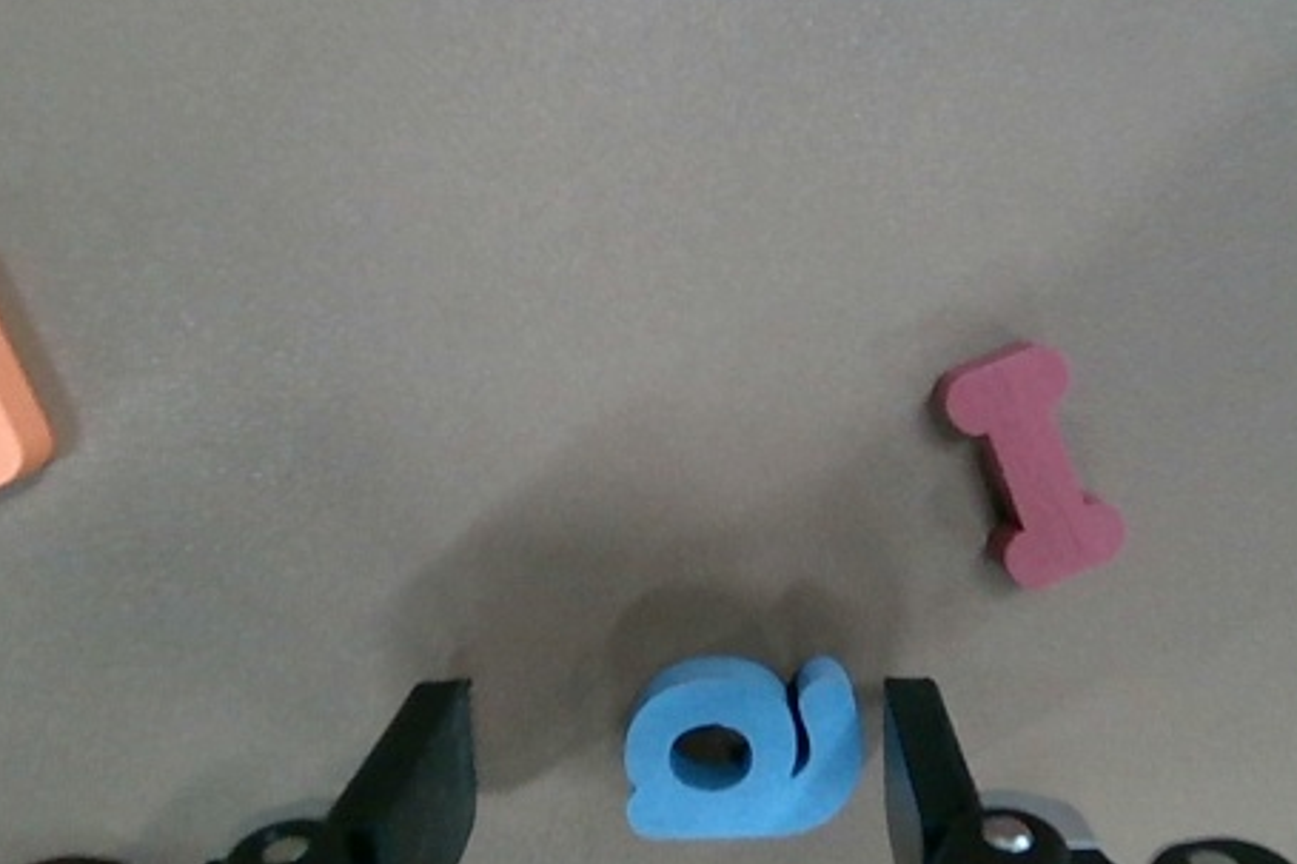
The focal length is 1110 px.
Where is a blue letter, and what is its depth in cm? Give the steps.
Position in the image: (753, 748)
Opposite edges: (622, 748), (862, 748)
Size in the image = 862 − 622 = 240 px
True size ≈ 3.3 cm
Depth = focal length × true size ÷ size in the image = 1110 × 3.3 ÷ 240 = 15.3 cm
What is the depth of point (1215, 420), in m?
0.158
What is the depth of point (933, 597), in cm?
15.9
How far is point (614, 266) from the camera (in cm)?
15.1
